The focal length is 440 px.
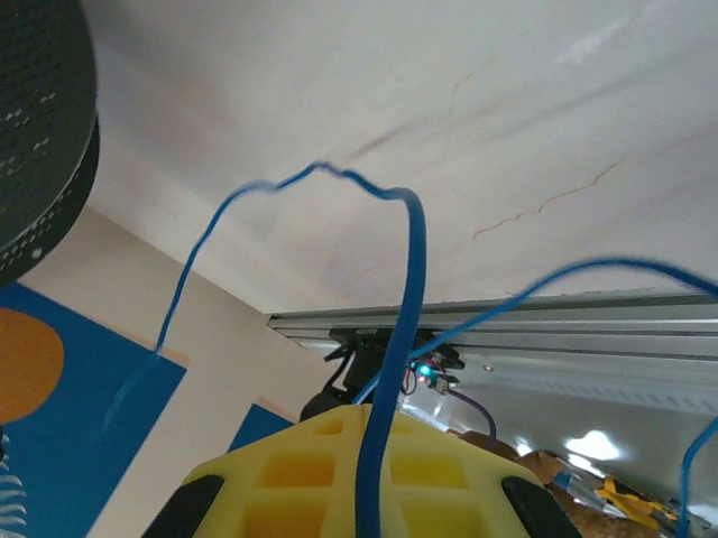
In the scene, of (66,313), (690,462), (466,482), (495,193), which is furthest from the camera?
(66,313)

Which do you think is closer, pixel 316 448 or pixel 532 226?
pixel 316 448

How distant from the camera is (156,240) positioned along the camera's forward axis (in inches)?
23.31

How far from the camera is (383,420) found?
0.224ft

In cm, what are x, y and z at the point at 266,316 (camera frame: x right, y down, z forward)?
(-15.8, 8.3, 77.0)

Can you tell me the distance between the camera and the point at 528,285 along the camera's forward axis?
0.871 ft

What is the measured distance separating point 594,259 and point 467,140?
3.61 inches

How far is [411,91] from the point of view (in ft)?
0.573

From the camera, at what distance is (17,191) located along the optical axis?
15.7cm

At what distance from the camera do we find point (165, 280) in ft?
2.265

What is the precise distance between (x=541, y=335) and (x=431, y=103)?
0.209 m

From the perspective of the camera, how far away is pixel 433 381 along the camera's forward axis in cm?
50.2

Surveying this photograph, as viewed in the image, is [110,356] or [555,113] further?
[110,356]

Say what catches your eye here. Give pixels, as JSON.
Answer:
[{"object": "blue cable", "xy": [412, 283]}]

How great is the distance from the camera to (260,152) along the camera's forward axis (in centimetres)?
26.8

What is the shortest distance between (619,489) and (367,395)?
15.98 inches

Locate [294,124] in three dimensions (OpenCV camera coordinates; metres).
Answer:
(-0.032, -0.075, 0.229)

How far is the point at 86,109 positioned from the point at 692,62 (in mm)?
201
